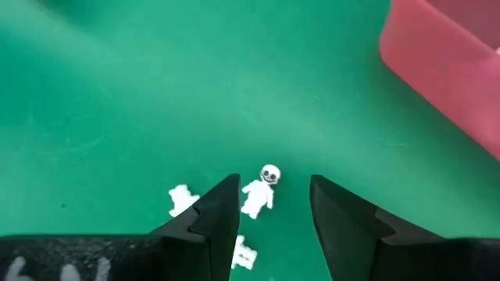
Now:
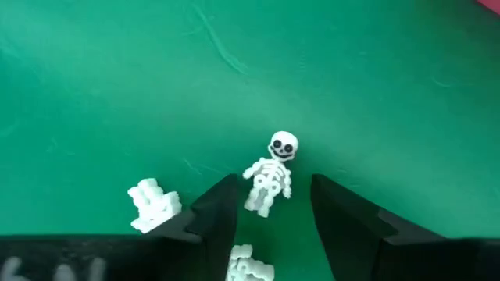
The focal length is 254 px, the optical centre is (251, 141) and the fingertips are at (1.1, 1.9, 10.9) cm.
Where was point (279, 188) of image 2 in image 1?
[264, 201]
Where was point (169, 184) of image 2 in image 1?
[196, 189]
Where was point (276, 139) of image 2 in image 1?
[266, 170]
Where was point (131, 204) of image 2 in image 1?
[170, 200]
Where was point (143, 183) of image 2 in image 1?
[179, 187]
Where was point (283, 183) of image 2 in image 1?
[268, 198]
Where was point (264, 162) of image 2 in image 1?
[257, 183]
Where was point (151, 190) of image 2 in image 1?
[183, 192]
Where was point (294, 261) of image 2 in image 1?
[276, 251]
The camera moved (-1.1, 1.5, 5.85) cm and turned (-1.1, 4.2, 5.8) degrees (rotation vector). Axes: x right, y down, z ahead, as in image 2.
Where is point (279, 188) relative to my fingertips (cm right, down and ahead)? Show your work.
Match in image 1: (264, 201)
Lens distortion: small
Corrected for the turn = (264, 201) rotated by (1.1, -4.2, -5.8) degrees = (251, 195)
Parallax in x = 251 − 279 = -28 px
Pixels from centre = 251 − 251 = 0 px
Depth = (focal length × move right − pixels from centre × move ahead) ÷ parallax = (254 × (-1.1) − 0 × 5.85) ÷ (-28) = (-279.4 − 0) ÷ (-28) = -279.4 ÷ (-28) = 10.0 cm
Right of the camera = (x − centre x) × depth ÷ focal length = (279 − 251) × 10.0 ÷ 254 = 1.1 cm
Down from the camera = (y − centre y) × depth ÷ focal length = (188 − 141) × 10.0 ÷ 254 = 1.9 cm
Offset = (right, down, depth) − fingertips = (1.1, 1.9, 10.0) − (1.1, 1.9, 10.9) = (0.0, 0.0, -0.9) cm
Is that point where the fingertips would close? yes
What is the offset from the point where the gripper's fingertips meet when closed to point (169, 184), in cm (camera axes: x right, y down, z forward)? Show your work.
Match in image 1: (196, 189)
Lens distortion: small
Corrected for the turn = (196, 189) rotated by (1.1, -4.2, -5.8) degrees = (181, 191)
Parallax in x = 181 − 169 = 12 px
Pixels from centre = 181 − 251 = -70 px
Depth = (focal length × move right − pixels from centre × move ahead) ÷ parallax = (254 × (-1.1) − (-70) × 5.85) ÷ 12 = (-279.4 − (-409.5)) ÷ 12 = 130.1 ÷ 12 = 10.8 cm
Right of the camera = (x − centre x) × depth ÷ focal length = (169 − 251) × 10.8 ÷ 254 = -3.5 cm
Down from the camera = (y − centre y) × depth ÷ focal length = (184 − 141) × 10.8 ÷ 254 = 1.8 cm
Offset = (right, down, depth) − fingertips = (-3.5, 1.8, 10.8) − (1.1, 1.9, 10.9) = (-4.6, -0.1, -0.1) cm
Is that point where the fingertips would close? maybe
